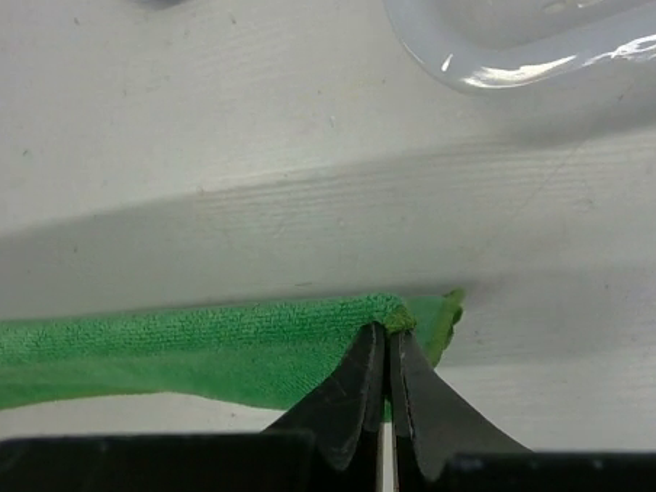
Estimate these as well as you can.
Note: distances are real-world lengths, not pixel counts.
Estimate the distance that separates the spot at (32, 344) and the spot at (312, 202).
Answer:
About 14.9 centimeters
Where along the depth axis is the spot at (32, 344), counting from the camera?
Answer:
About 20.7 centimeters
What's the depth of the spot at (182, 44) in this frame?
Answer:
About 33.2 centimeters
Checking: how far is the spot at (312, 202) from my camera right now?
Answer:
About 30.8 centimeters
